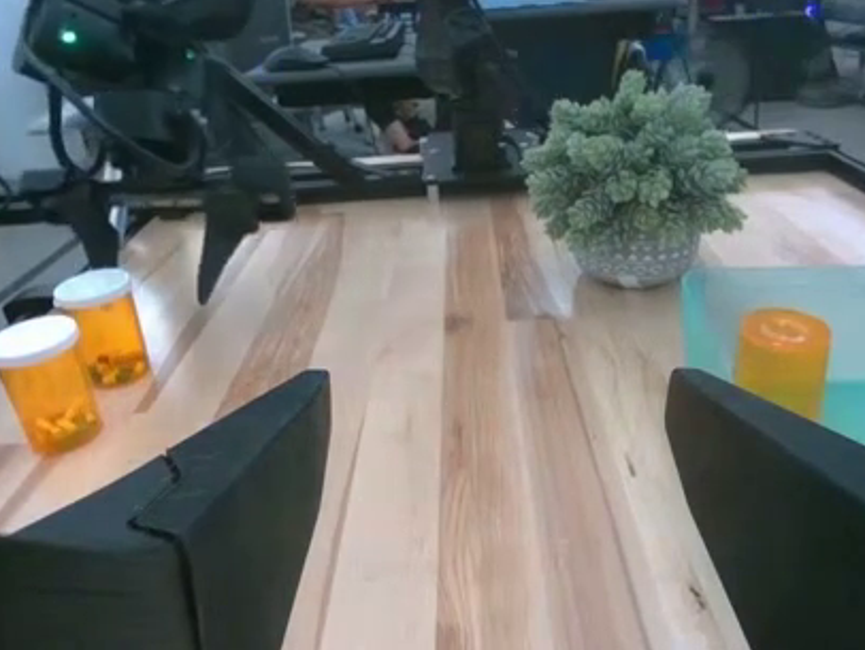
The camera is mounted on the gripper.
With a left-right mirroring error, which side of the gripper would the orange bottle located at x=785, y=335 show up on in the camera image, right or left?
Left.
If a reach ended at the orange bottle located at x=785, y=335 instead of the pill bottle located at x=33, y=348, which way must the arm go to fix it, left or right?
Left.
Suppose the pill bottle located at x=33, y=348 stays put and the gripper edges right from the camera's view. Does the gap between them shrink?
No.
